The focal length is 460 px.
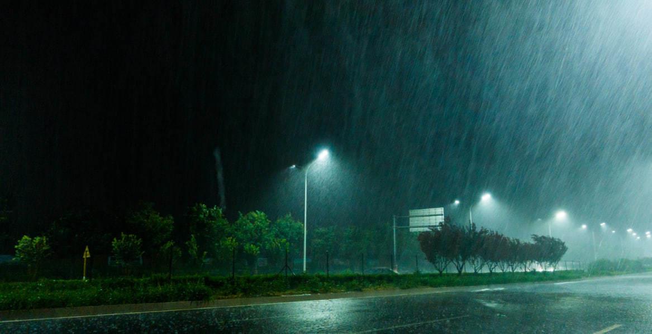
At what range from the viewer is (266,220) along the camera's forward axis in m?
47.9

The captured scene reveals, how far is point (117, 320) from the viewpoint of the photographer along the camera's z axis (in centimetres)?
1174

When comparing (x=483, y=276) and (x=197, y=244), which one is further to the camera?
(x=197, y=244)

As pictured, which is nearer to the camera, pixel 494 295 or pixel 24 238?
pixel 494 295

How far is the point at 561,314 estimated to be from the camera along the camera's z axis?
13312mm

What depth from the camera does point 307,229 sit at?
197 feet

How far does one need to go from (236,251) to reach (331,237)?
1524cm

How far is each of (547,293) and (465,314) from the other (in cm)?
1376

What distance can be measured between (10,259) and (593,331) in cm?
4869

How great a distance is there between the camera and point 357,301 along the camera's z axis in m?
18.3

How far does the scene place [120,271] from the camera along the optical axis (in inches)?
1433

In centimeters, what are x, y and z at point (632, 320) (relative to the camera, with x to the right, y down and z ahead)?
(817, 410, 1234)

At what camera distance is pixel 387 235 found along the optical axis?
61.3 meters

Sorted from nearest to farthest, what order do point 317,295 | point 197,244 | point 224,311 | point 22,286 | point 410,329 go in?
point 410,329 → point 224,311 → point 22,286 → point 317,295 → point 197,244

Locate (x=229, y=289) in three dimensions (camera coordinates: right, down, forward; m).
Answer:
(-4.06, 5.13, 19.41)

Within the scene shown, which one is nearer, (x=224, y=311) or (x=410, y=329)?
(x=410, y=329)

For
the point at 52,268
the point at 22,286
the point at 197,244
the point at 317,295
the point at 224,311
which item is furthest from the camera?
the point at 197,244

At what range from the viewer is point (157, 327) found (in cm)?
1042

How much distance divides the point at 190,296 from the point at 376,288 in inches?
456

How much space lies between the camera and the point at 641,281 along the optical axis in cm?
4022

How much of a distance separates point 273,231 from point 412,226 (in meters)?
16.7

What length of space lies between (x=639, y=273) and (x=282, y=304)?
75.9m

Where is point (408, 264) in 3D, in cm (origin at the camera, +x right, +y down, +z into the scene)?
(1083, 1280, 6056)
